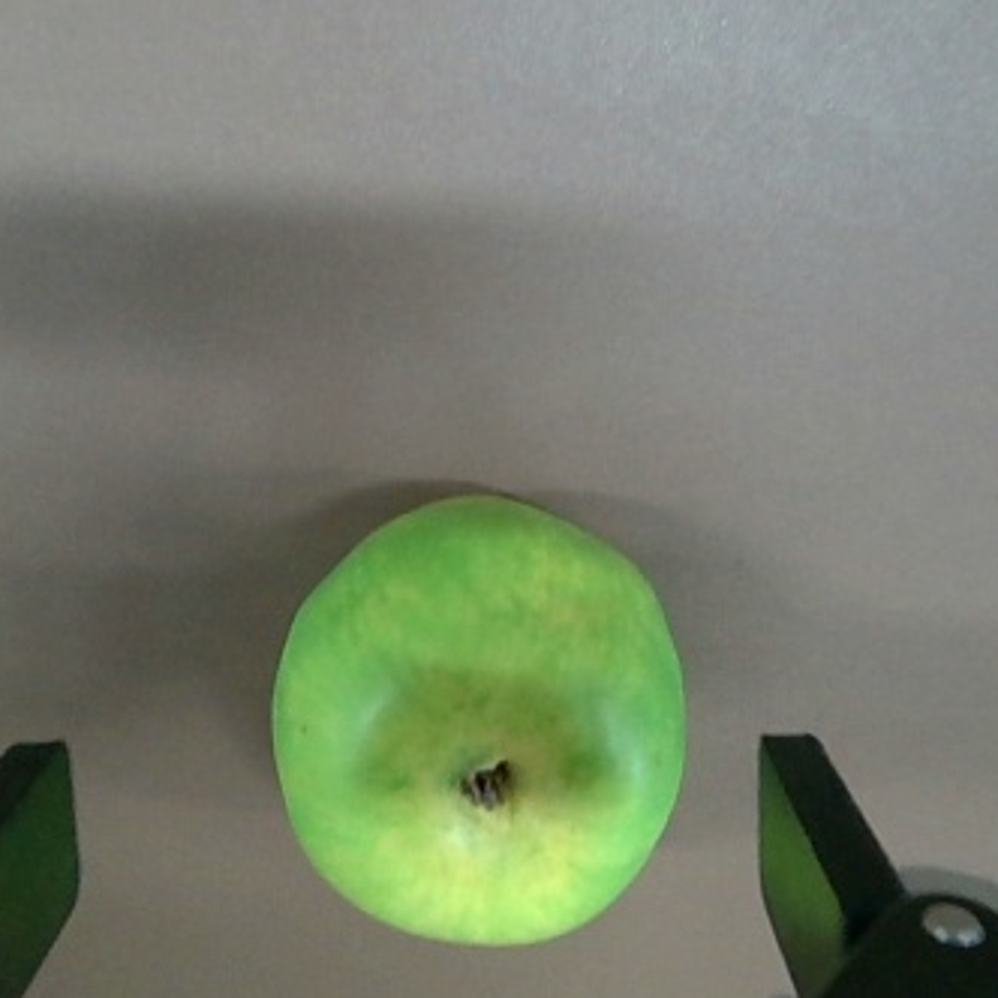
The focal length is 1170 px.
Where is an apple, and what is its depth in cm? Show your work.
Location: (479, 719)
Endpoints: (479, 497), (479, 945)
Apparent span = 945 - 497 = 448 px
True span ~ 7.8 cm
Distance = focal length * true span / apparent span = 1170 * 7.8 / 448 = 20.4 cm
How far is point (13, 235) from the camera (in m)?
0.245
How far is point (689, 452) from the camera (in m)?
0.248
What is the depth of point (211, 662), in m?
0.259
